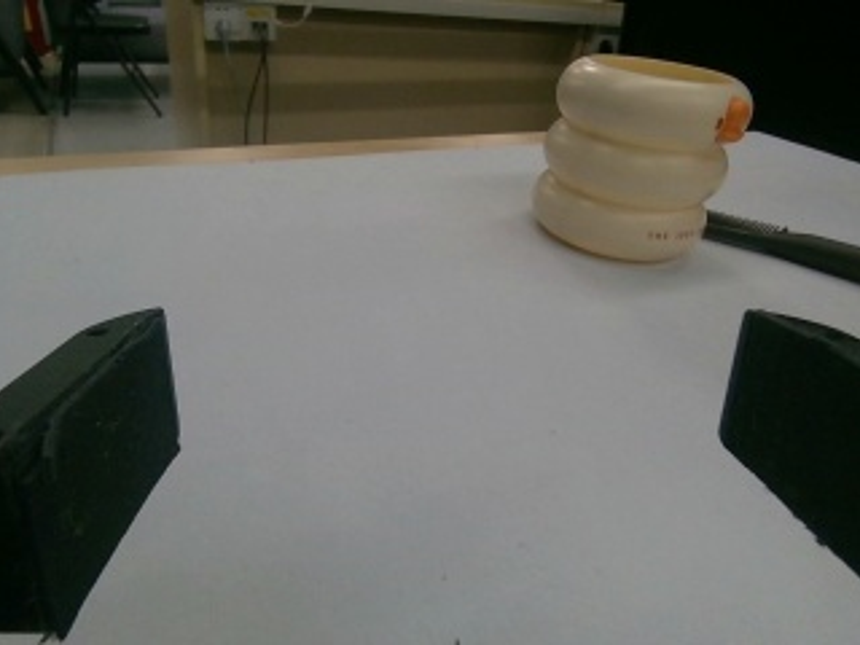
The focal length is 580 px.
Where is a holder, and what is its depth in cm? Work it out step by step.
Position in the image: (640, 159)
Opposite edges: (547, 137), (723, 179)
Size in pixels = √((723 − 547)² + (179 − 137)²) = 181 px
True size ≈ 9.3 cm
Distance from the camera = focal length × true size ÷ size in pixels = 580 × 9.3 ÷ 181 = 29.8 cm
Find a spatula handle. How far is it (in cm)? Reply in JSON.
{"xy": [839, 256], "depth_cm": 33.4}
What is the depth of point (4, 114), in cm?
279.7
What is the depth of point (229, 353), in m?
0.226
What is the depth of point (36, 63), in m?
3.213
